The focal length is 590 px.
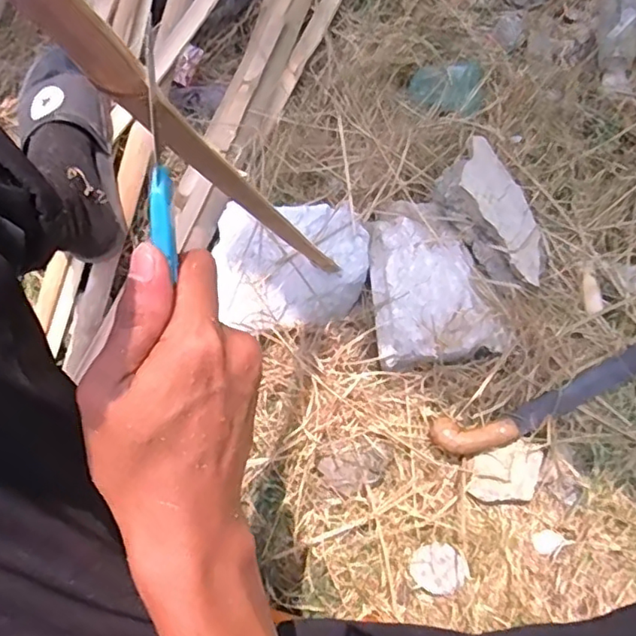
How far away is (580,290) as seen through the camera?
0.73 m

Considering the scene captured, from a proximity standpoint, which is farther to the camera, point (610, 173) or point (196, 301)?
point (610, 173)

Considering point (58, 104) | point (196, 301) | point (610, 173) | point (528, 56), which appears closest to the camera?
point (196, 301)

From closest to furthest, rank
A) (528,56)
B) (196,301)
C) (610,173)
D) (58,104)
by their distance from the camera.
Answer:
(196,301)
(58,104)
(610,173)
(528,56)

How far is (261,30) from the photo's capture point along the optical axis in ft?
2.61

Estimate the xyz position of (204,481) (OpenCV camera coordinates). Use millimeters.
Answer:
(-46, 67, 243)

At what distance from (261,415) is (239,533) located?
458mm

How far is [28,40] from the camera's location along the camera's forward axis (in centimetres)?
77.5

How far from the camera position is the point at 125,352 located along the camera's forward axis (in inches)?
8.97

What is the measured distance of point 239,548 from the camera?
254 millimetres

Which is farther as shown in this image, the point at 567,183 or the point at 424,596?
the point at 567,183

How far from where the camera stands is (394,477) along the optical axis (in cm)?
70.8

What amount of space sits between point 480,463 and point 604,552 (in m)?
0.17

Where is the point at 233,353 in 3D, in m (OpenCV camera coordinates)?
(-0.036, 0.015, 0.250)

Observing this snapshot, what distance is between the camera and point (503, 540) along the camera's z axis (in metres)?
0.70

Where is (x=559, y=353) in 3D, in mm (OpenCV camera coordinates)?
(289, 43, 709)

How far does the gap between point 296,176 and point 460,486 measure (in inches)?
17.05

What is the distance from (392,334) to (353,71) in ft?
1.18

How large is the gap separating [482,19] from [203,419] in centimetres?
78.4

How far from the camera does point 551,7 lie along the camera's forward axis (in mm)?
857

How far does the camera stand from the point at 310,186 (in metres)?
0.79

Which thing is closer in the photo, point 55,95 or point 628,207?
point 55,95

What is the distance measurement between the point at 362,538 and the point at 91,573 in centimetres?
37.7
